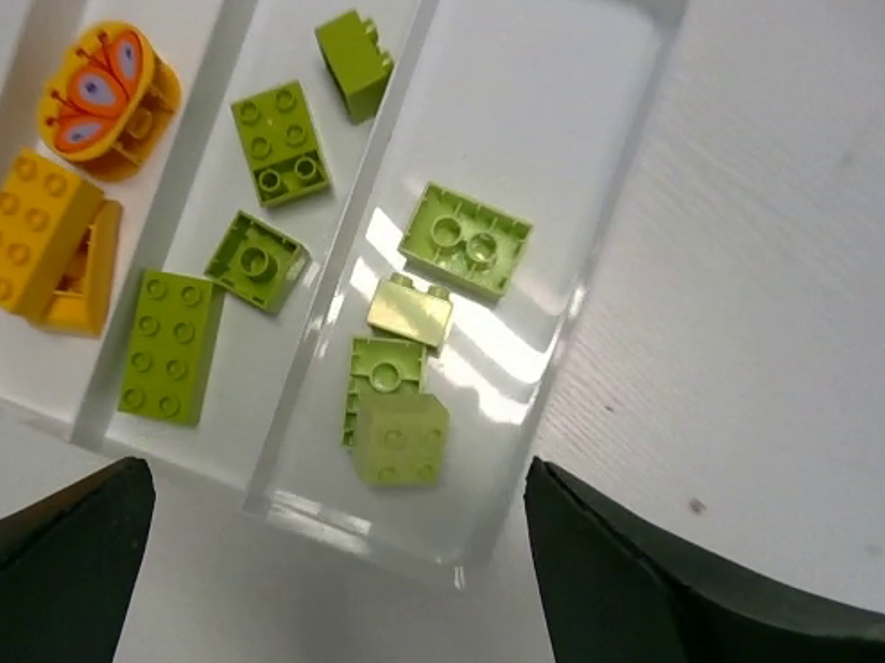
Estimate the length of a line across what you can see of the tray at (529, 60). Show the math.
Real size ≈ 26.4 cm
Endpoints: (6, 82), (583, 284)
Apparent size = √((583 − 6)² + (284 − 82)²) = 611 px
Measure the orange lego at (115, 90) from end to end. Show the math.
Real size ≈ 6.1 cm
Endpoints: (72, 162), (147, 40)
Apparent size = √((147 − 72)² + (162 − 40)²) = 143 px
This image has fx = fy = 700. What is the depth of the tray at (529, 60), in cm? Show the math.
Depth = focal length × real size ÷ apparent size = 700 × 26.4 ÷ 611 = 30.2 cm
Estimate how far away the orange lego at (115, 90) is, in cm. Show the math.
Depth = focal length × real size ÷ apparent size = 700 × 6.1 ÷ 143 = 29.9 cm
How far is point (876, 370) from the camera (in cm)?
29.3
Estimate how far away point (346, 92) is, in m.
0.29
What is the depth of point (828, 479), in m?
0.29
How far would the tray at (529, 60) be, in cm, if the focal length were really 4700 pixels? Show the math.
Depth = focal length × real size ÷ apparent size = 4700 × 26.4 ÷ 611 = 203.1 cm
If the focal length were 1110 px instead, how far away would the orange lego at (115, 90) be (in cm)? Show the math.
Depth = focal length × real size ÷ apparent size = 1110 × 6.1 ÷ 143 = 47.3 cm
